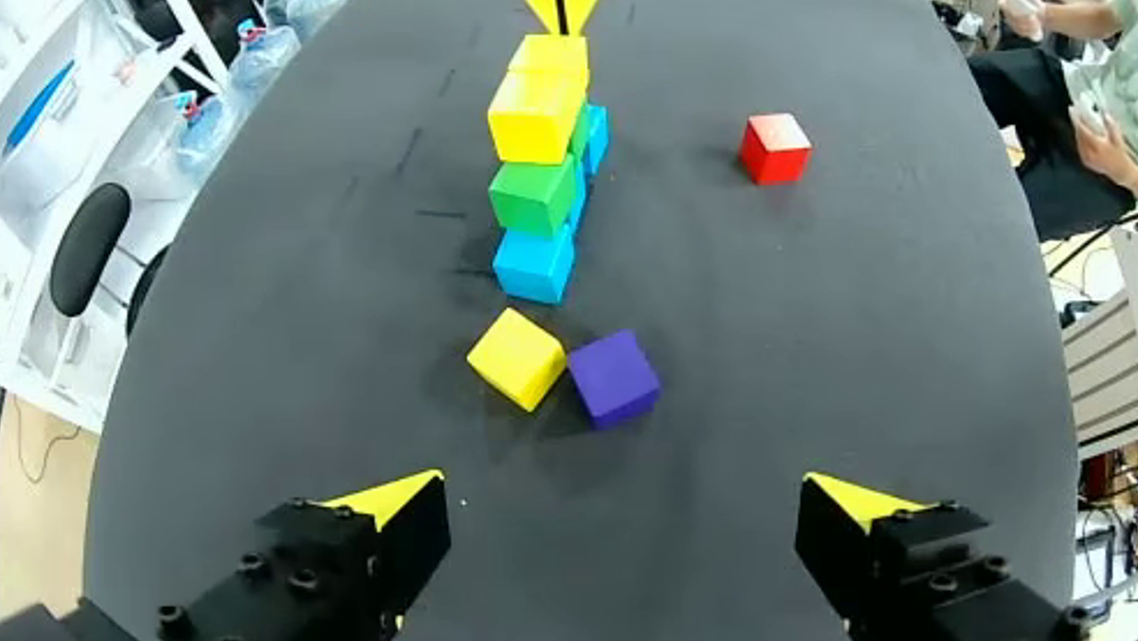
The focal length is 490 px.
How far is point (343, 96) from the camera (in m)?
0.34
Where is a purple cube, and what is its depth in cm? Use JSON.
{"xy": [614, 376], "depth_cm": 20.0}
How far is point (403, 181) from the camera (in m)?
0.29
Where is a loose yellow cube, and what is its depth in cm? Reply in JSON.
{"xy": [516, 357], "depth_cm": 20.4}
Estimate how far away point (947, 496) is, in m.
0.19
